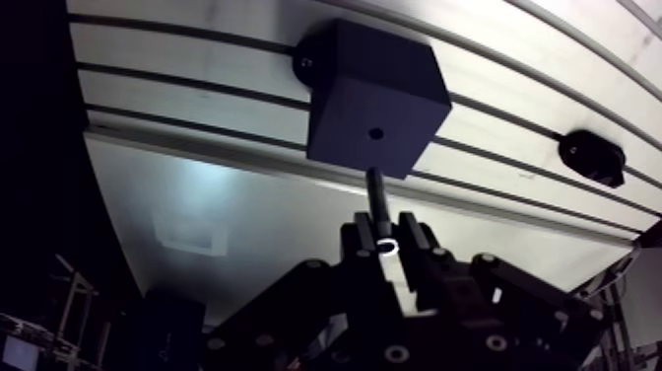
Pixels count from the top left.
- Please tell me the depth of the bolt at x=376, y=192 as seen from the camera. (Unit: cm) Tell me briefly.
- About 19.0 cm from the camera.
- Which is nearer in depth, pixel x=446, y=96 or pixel x=571, y=207? Answer in a sentence.
- That would be pixel x=446, y=96.
- Which is farther out, pixel x=517, y=269 or pixel x=261, y=279? Answer in a sentence.
- Pixel x=261, y=279, it's more distant.
- What is the Euclidean distance between the bolt at x=376, y=192 and pixel x=446, y=96 in cm? Tell me briefly.
- Straight line: 8.3 cm.
- How far does pixel x=437, y=308 lie from the point of view of this shot in cm? Tell me briefly.
- Close to 11.2 cm.
